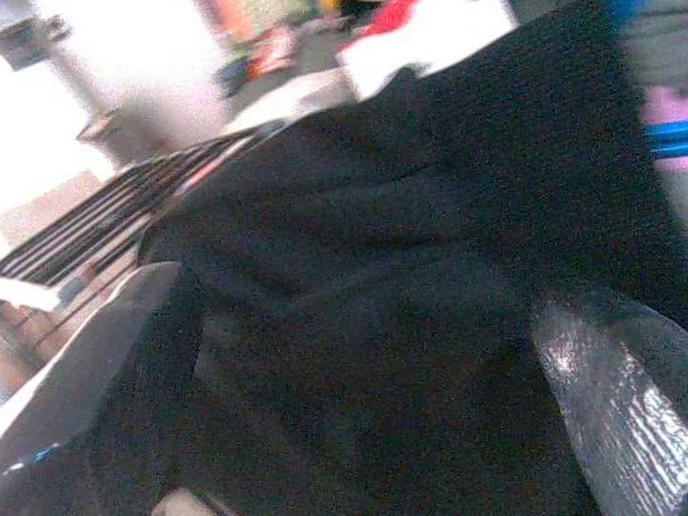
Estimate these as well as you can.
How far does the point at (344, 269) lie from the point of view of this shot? 0.101 m from the camera.
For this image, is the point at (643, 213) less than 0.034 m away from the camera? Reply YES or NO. NO
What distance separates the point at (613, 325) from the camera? It's 0.068 m away.
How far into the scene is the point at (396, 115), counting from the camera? Roughly 0.089 m.
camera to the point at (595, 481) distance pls Roughly 0.068 m from the viewpoint.
